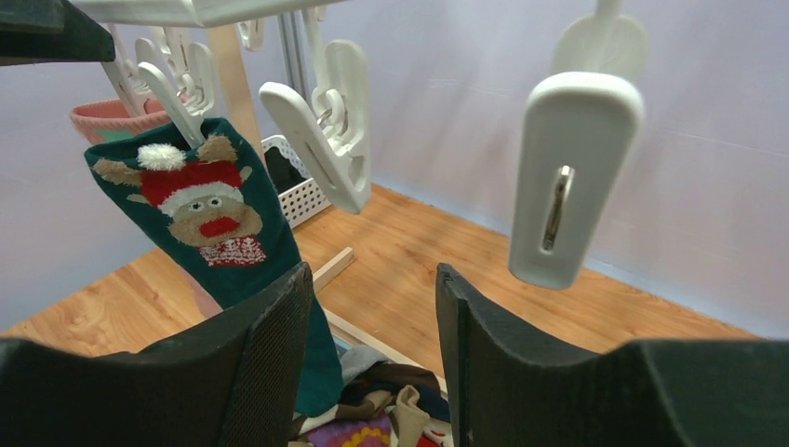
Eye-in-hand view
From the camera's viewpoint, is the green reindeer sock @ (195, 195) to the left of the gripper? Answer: yes
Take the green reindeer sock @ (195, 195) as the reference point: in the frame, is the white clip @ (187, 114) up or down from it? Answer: up
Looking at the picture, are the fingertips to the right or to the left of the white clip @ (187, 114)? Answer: right
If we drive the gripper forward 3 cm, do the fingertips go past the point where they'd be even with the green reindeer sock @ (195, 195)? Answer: no
